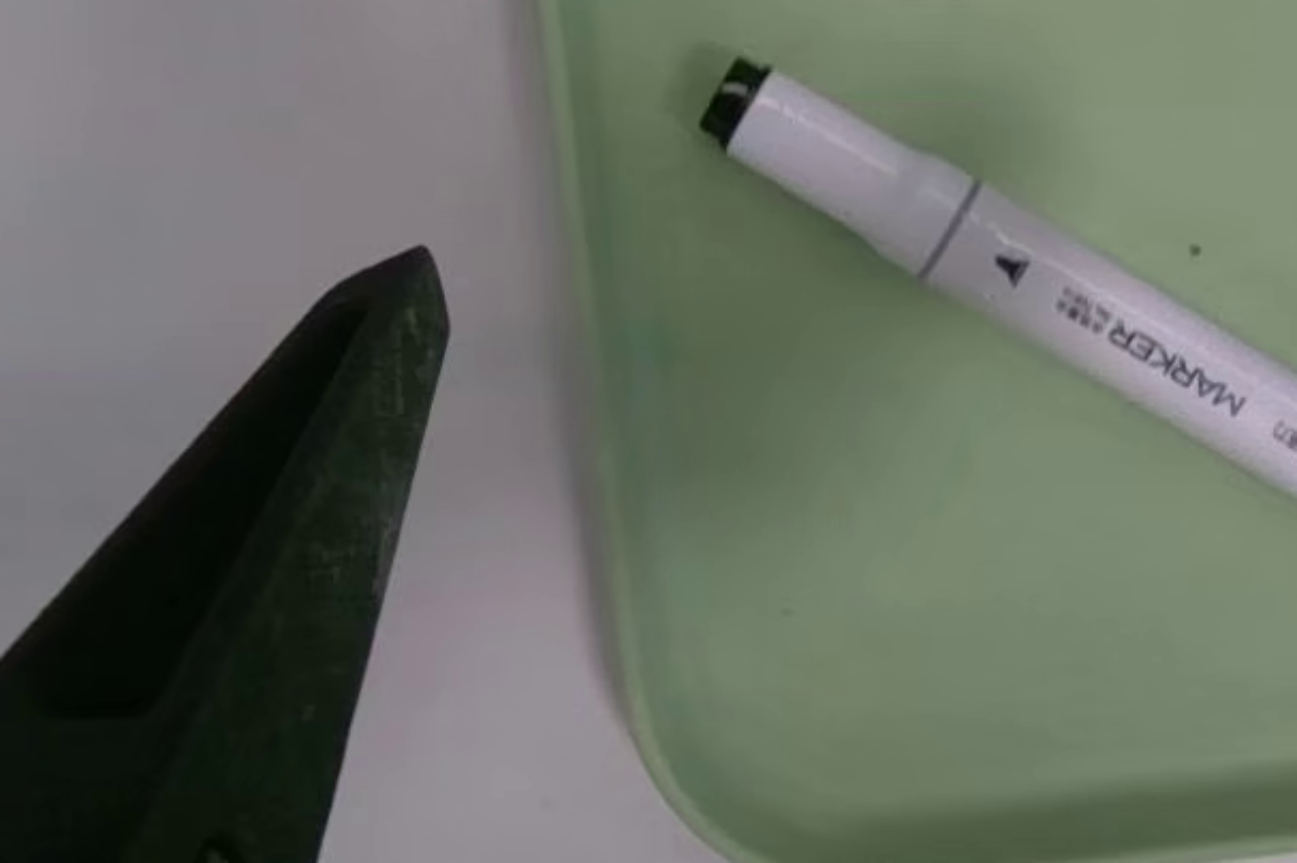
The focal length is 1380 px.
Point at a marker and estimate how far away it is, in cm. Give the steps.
Position in the image: (1148, 364)
Edges: (1136, 404), (1192, 310)
Size in the image = sqrt((1192 - 1136)**2 + (404 - 310)**2) = 109 px
Physical size ~ 1.5 cm
Depth = focal length * physical size / size in the image = 1380 * 1.5 / 109 = 19.0 cm
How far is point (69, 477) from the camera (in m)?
0.206
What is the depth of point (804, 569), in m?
0.205
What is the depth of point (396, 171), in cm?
20.3
